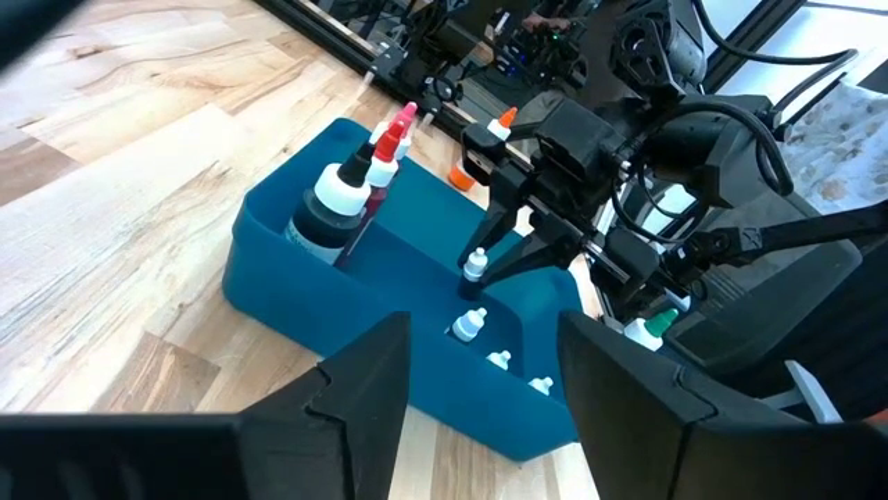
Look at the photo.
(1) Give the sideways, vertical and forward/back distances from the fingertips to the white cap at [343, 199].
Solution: Left by 0.065 m, up by 0.002 m, forward by 0.135 m
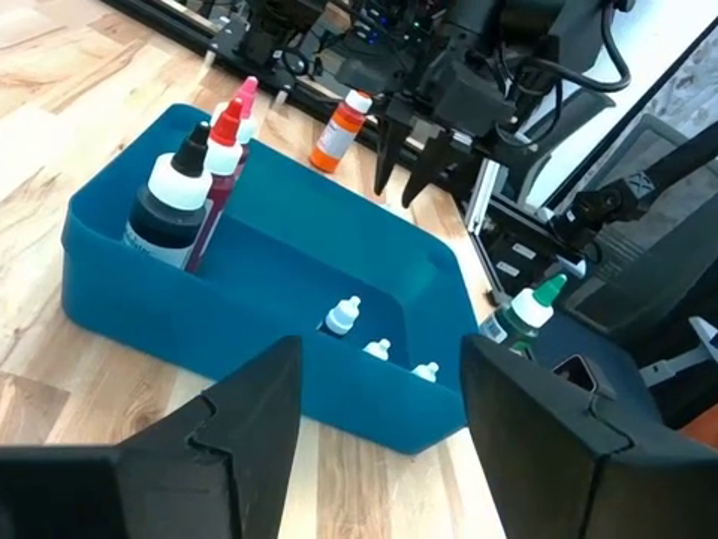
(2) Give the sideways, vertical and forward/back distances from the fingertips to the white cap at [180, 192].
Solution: Left by 0.086 m, up by 0.014 m, forward by 0.130 m
